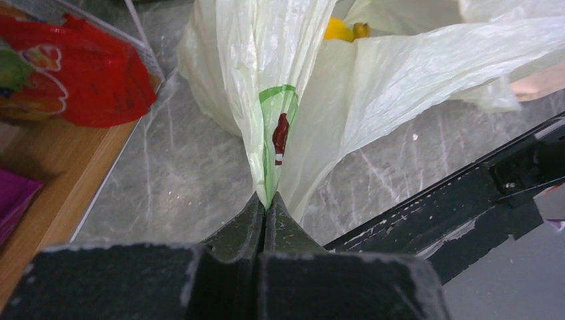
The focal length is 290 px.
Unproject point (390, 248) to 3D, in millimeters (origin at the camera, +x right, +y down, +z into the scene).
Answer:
(144, 115, 382)

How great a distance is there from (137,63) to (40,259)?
0.28 metres

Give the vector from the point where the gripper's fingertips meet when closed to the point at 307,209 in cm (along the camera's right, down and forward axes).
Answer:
(3.9, 4.3, 21.7)

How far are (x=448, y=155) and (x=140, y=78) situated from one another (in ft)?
1.38

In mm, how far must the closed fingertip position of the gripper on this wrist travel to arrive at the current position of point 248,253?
77

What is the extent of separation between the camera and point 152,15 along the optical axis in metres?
0.36

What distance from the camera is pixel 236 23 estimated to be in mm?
125

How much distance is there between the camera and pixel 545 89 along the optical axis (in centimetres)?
40.4

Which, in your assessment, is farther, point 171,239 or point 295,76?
point 171,239

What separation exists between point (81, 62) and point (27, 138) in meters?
0.14

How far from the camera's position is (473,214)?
41.7cm

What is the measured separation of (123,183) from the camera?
323mm

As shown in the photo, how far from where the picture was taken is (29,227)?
0.940 ft

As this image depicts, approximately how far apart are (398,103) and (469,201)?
0.32 metres

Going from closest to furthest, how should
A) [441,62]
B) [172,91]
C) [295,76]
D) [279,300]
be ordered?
[279,300], [295,76], [441,62], [172,91]

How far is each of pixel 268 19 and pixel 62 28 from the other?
0.556 feet

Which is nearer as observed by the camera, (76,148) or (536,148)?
(76,148)

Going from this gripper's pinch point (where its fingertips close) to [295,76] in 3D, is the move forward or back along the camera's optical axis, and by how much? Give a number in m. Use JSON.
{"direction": "back", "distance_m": 0.025}

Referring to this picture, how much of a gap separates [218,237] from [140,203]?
10.91 inches

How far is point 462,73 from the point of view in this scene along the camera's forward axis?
191mm

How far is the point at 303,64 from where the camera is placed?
0.409 ft

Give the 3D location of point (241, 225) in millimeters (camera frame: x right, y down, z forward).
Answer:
(-13, 21, 96)

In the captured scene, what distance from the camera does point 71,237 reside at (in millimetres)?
301

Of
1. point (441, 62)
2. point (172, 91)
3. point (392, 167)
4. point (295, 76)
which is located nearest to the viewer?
point (295, 76)

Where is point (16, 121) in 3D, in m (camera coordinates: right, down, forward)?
(-0.277, -0.042, 0.297)

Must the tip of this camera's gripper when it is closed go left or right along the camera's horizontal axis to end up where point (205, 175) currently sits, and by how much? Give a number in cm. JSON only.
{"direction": "left", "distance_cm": 8.5}

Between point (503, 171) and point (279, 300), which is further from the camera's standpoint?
point (503, 171)
